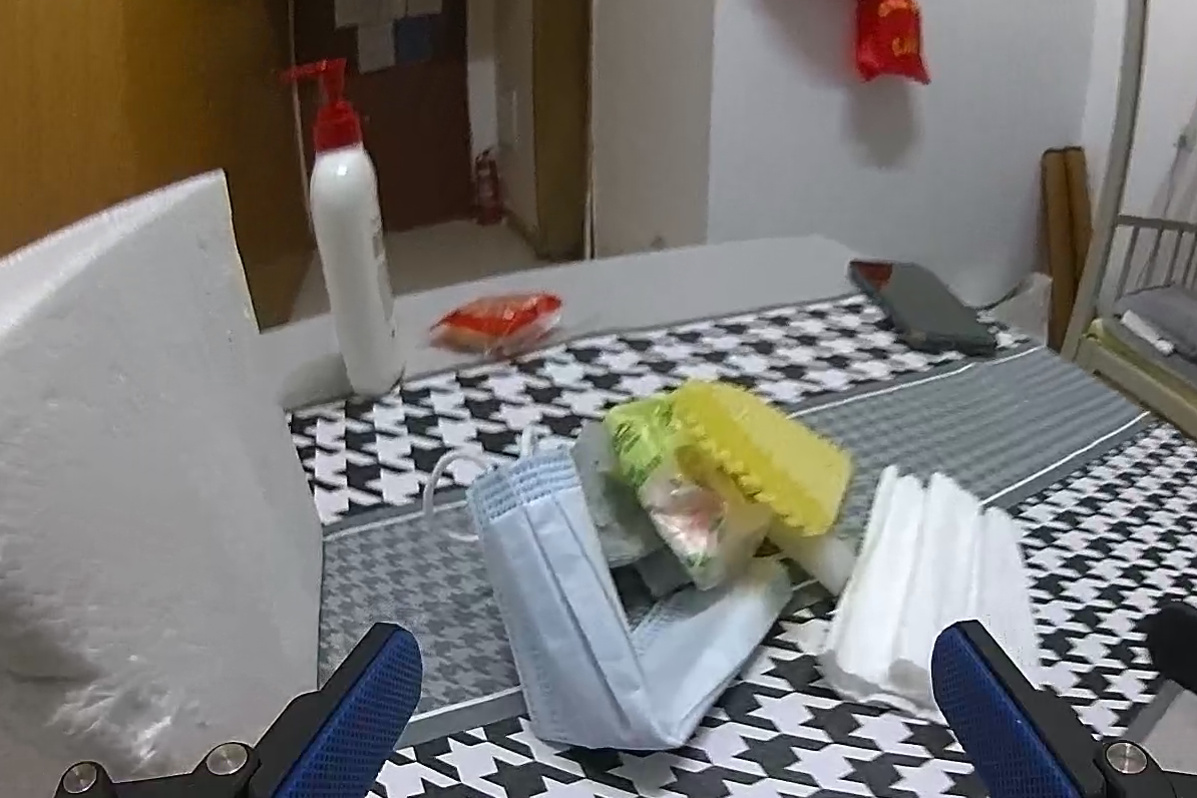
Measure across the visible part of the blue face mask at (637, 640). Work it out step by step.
Real size ≈ 8.2 cm
Endpoints: (480, 547), (723, 691)
Size in pixels = sqrt((723 - 480)^2 + (691 - 547)^2) = 282 px
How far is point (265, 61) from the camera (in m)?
1.908
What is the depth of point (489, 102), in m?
3.202
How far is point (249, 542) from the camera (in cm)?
15.0
